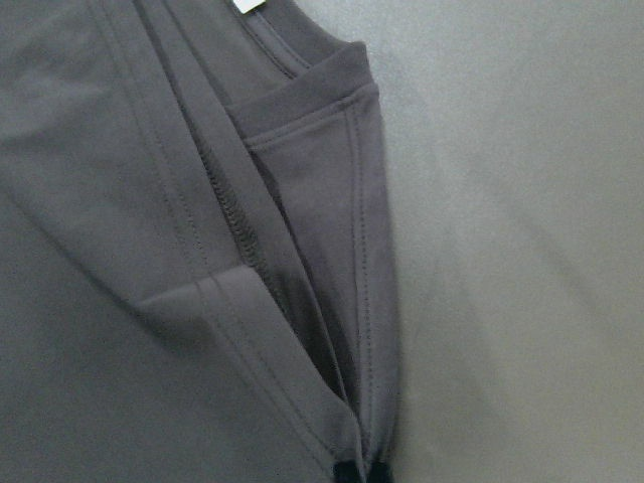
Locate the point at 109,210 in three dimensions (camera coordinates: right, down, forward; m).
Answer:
(-0.092, -0.013, 0.200)

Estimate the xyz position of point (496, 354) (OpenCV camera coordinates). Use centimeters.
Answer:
(6.6, 4.3, 17.6)

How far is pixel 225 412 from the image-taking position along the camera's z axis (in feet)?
0.60

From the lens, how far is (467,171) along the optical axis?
18.5 cm

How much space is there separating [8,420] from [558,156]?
0.821ft

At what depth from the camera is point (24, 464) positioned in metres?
0.19

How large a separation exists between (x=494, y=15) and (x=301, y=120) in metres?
0.09

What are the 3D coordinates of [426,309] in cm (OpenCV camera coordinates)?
(4.0, 2.7, 18.2)

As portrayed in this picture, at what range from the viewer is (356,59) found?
0.19 m

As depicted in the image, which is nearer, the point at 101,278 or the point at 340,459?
the point at 340,459

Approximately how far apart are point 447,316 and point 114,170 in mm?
153

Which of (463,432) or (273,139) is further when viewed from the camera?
(273,139)

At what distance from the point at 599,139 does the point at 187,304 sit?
0.567 feet

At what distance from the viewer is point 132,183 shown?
20.1 cm

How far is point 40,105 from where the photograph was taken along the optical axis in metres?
0.21

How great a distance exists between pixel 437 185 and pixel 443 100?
0.117 feet

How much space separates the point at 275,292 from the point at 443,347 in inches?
2.71

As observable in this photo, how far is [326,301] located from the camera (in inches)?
7.24

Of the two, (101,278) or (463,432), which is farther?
(101,278)

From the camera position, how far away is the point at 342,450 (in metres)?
0.17

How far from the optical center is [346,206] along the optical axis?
188 millimetres
